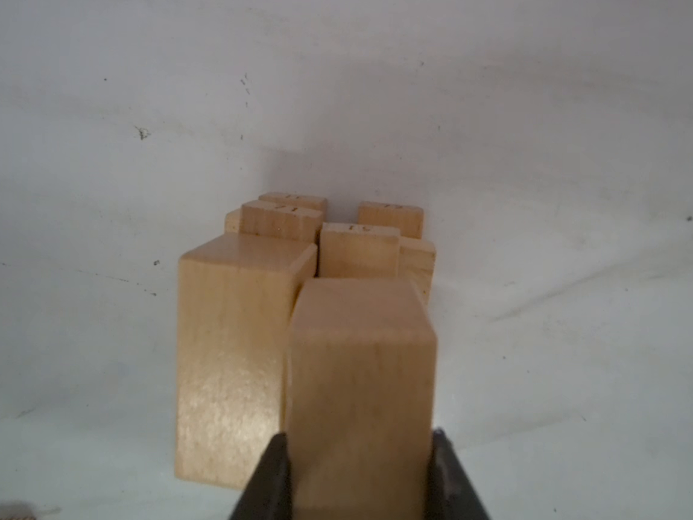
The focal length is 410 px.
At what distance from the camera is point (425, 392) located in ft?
0.268

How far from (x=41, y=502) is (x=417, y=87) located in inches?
10.51

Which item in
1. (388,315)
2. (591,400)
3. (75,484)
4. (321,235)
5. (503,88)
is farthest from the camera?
(75,484)

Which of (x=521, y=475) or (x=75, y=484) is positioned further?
(x=75, y=484)

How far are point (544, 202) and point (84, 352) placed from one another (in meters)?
0.214

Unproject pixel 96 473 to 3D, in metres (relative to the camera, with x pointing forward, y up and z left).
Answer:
(0.215, -0.099, 0.125)

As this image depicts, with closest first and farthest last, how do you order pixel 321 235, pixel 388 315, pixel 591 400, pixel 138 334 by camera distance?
pixel 388 315 → pixel 321 235 → pixel 591 400 → pixel 138 334

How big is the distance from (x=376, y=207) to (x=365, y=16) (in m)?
0.068

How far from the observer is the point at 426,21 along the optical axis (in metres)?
0.144

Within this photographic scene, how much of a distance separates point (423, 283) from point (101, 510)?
0.204 meters

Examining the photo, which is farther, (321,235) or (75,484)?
(75,484)

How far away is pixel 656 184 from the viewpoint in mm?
147

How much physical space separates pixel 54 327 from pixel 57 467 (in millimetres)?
72

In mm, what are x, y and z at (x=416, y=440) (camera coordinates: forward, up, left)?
(83, -33, -14)

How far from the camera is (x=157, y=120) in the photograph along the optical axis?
0.547ft

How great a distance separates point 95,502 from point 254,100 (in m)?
0.205

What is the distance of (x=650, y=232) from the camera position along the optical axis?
0.497 feet

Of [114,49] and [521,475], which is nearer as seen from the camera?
[114,49]

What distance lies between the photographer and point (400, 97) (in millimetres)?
152

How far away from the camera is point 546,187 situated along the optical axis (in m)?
0.153

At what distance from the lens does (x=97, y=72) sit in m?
0.165

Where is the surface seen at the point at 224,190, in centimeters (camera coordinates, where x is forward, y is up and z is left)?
(17.0, 2.8, 5.1)

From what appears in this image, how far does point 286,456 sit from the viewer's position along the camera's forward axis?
8.7 cm
